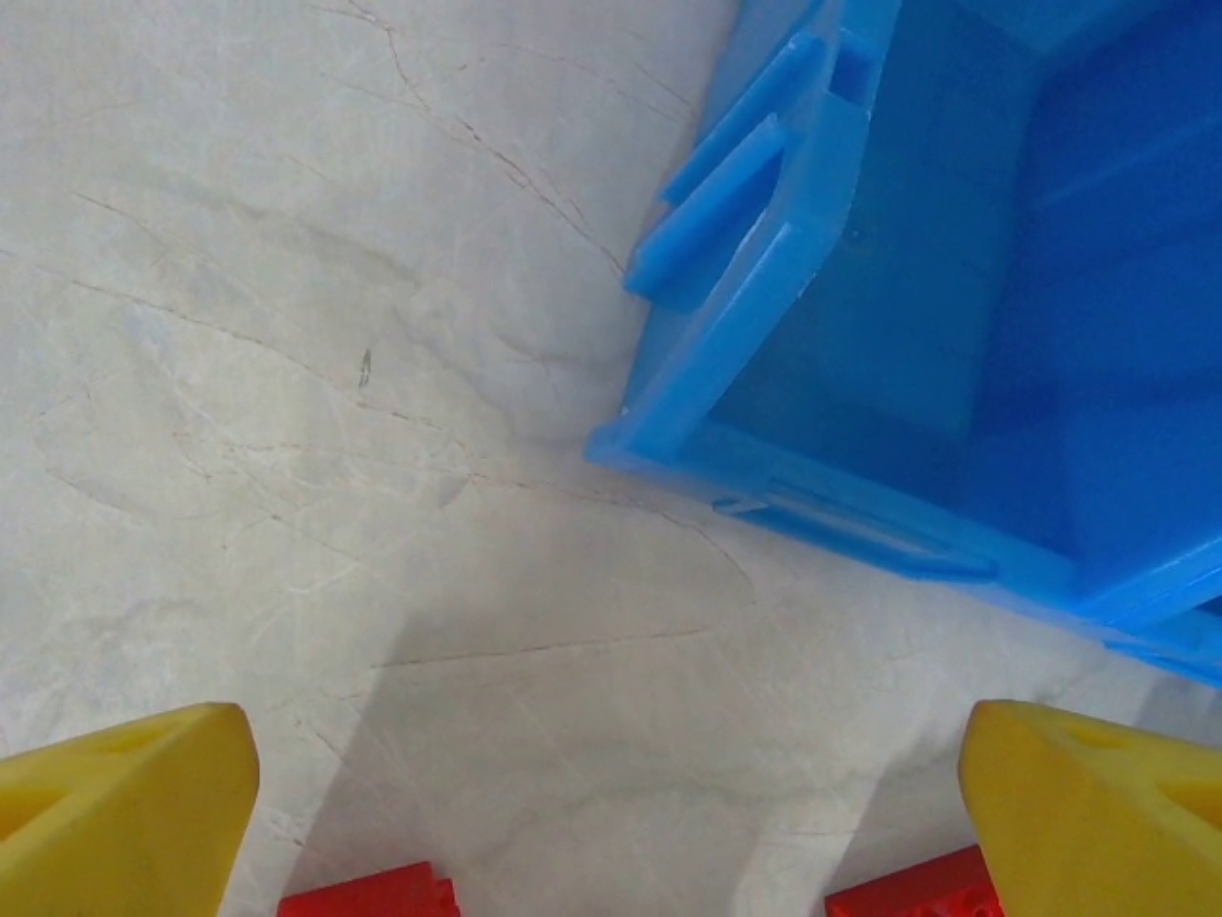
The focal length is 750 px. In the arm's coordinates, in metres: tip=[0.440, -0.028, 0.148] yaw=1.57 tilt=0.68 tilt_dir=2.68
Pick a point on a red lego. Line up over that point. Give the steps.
Red lego: at (379, 889)
Where the gripper would land: (452, 651)
Gap right in the image ≈ -0.018 m
Gap up in the image ≈ -0.059 m
Image right, in the arm's axes = (cos(yaw), sin(yaw)) = (cos(1.57), sin(1.57)) = (0.001, 1.000)
Image up, in the arm's axes = (-sin(yaw), cos(yaw)) = (-1.000, 0.001)
Move = gap right × image right + gap up × image up = -0.018 × (0.001, 1.000) + (-0.059) × (-1.000, 0.001) = (0.059, -0.018) m
Target = tip + move = (0.440, -0.028) + (0.059, -0.018) = (0.499, -0.046) m
Length of the move = √(0.059² + (-0.018)²) = 0.062 m
Lined up before moving (within 0.02 m)? 0.062 ≥ 0.02, so no
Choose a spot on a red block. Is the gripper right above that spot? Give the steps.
Red block: at (948, 887)
Where the gripper would land: (452, 651)
Gap right in the image ≈ 0.154 m
Gap up in the image ≈ -0.078 m
Image right, in the arm's axes = (cos(yaw), sin(yaw)) = (cos(1.57), sin(1.57)) = (0.001, 1.000)
Image up, in the arm's axes = (-sin(yaw), cos(yaw)) = (-1.000, 0.001)
Move = gap right × image right + gap up × image up = 0.154 × (0.001, 1.000) + (-0.078) × (-1.000, 0.001) = (0.078, 0.154) m
Target = tip + move = (0.440, -0.028) + (0.078, 0.154) = (0.518, 0.126) m
Length of the move = √(0.078² + 0.154²) = 0.173 m
Lined up (within 0.02 m)? 0.173 ≥ 0.02, so no
